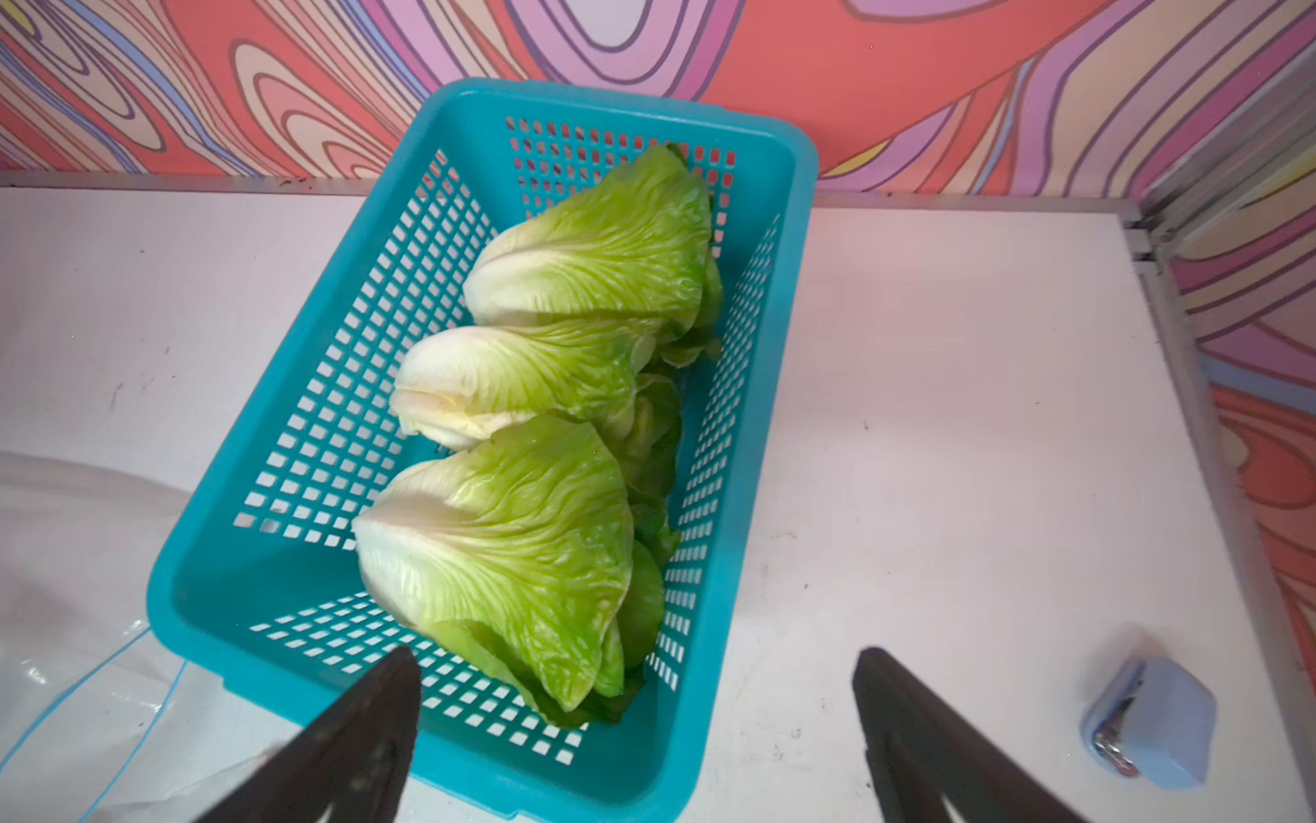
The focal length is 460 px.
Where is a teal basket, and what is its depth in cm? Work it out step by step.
Position in the image: (205, 605)
Edges: (256, 388), (756, 491)
Span in the image = √((756 - 256)² + (491 - 388)²) = 510 px
Actual span ≈ 26.8 cm
Distance = focal length × actual span / span in the image = 460 × 26.8 / 510 = 24.2 cm
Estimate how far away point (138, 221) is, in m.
0.457
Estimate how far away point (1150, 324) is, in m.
0.333
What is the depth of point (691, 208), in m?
0.265
